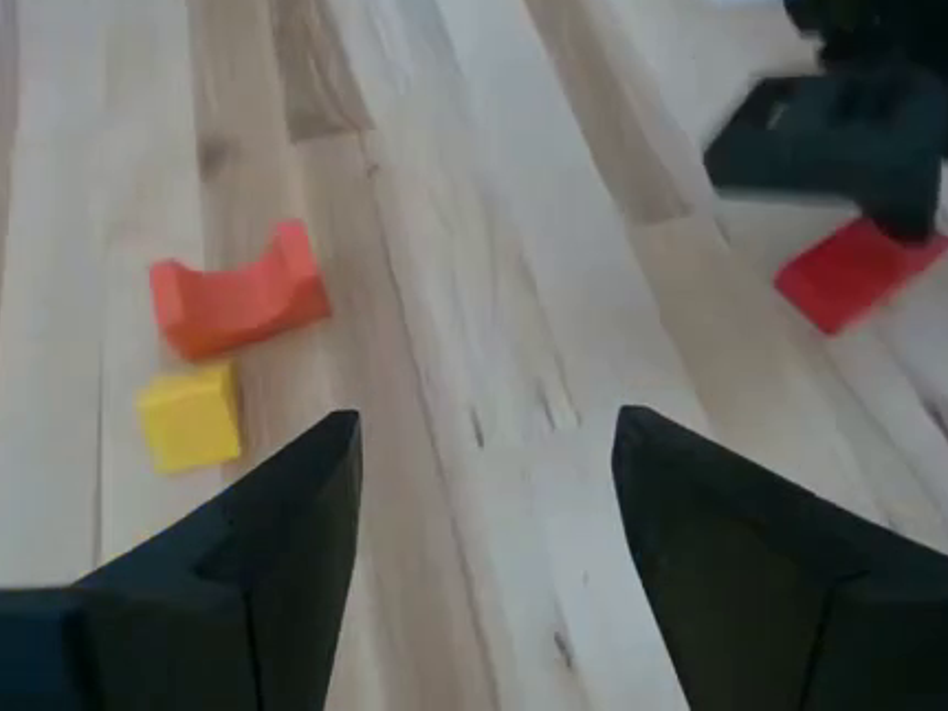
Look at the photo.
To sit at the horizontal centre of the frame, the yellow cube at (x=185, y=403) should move right.
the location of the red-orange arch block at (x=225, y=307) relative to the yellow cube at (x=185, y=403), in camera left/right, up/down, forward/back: 0.3 inches to the right, 1.4 inches up and 0.8 inches forward
